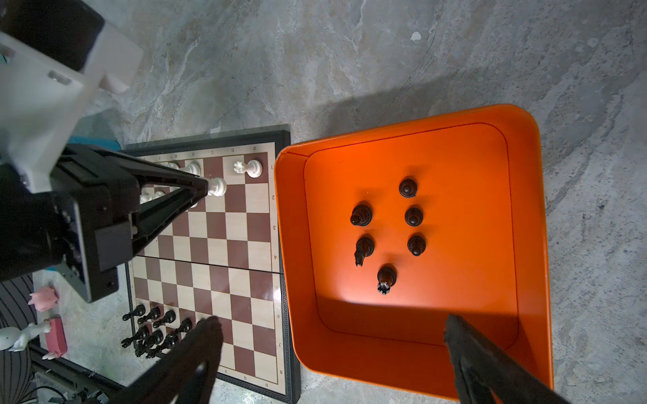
Which direction in the image, down or up, should the orange tray seen at (365, 335) be moved toward the square chessboard seen at (207, 270)? Answer: up
Is the square chessboard seen at (207, 270) to be moved right or left in the image to line up with the gripper, which stays still? Answer: right
Please indicate whether the orange tray seen at (365, 335) is to the left or right of the robot's gripper in the image. Answer: right
